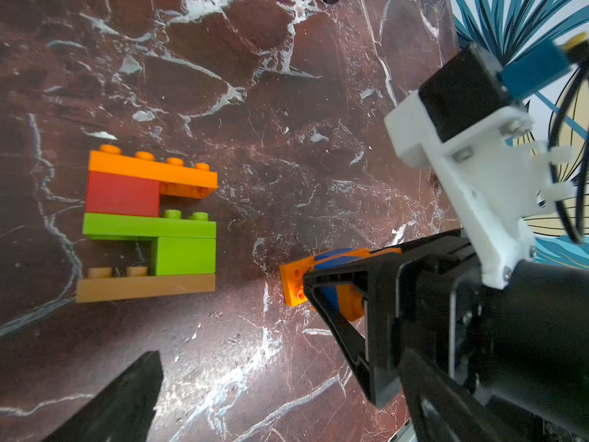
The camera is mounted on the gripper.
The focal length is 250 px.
**Question:** Guess how far the spot at (356,237) is from the lens.
**Answer:** Around 27.2 cm.

**Question:** Guess how far the spot at (450,172) is from the lens.
**Answer:** Around 11.3 cm.

**Question:** Guess how far the spot at (69,399) is from the lens.
**Answer:** Around 12.1 cm.

**Question:** Guess how far the spot at (46,90) is from the lens.
**Answer:** Around 12.9 cm.

**Question:** Guess how far the spot at (78,116) is from the lens.
**Answer:** Around 13.7 cm.

**Question:** Guess how far the spot at (115,43) is from the lens.
**Answer:** Around 15.2 cm.

**Question:** What distance is there between the spot at (115,43) and the spot at (450,172)?
**Answer:** Around 20.7 cm.

**Question:** Give me the range from the camera to the spot at (73,70).
**Answer:** Around 13.8 cm.

